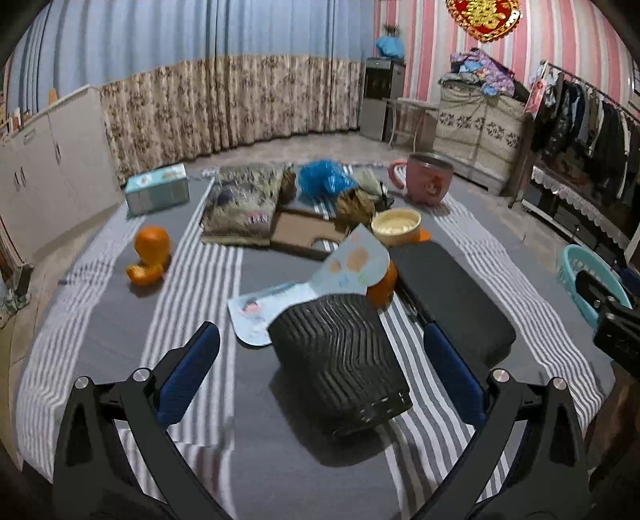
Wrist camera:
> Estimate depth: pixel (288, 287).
0.22 m
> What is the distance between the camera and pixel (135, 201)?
0.30 m
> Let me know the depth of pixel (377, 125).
2.55 m
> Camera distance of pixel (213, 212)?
0.28 m
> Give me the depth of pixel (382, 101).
2.34 m
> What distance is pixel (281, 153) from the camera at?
2.08 m
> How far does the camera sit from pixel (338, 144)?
2.39 m
